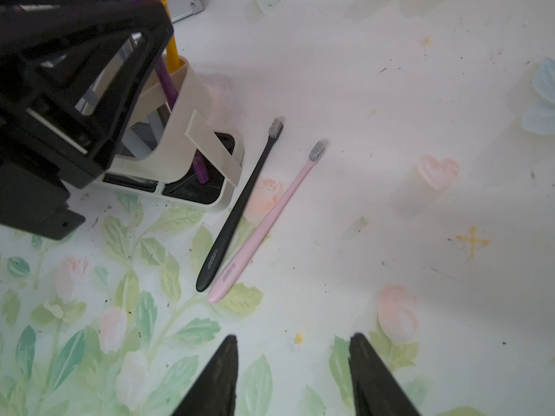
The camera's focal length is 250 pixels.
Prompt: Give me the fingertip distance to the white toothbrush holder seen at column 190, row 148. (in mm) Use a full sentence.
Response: From the fingertips, the distance to the white toothbrush holder seen at column 190, row 148 comes to 150 mm.

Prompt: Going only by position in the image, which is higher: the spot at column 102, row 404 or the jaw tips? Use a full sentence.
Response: In the image, the jaw tips appear higher than the spot at column 102, row 404.

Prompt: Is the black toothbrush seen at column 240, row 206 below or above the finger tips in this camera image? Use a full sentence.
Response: The black toothbrush seen at column 240, row 206 appears above the finger tips in the camera image.

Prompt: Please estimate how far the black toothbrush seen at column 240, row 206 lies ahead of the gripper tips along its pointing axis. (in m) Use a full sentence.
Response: The forward offset of the black toothbrush seen at column 240, row 206 from the gripper's fingertips along the gripper's axis is 0.171 m.

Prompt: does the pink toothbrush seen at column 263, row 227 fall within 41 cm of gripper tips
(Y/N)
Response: Y

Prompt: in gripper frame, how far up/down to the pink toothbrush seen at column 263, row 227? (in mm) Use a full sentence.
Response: The up/down offset of the pink toothbrush seen at column 263, row 227 from the tool axis, in gripper coordinates, is 48 mm down.

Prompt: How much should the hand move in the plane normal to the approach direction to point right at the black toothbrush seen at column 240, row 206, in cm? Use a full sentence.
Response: Aligning the claw with the black toothbrush seen at column 240, row 206 in the end effector's frame takes 5.7 cm to the left and 3.5 cm down.

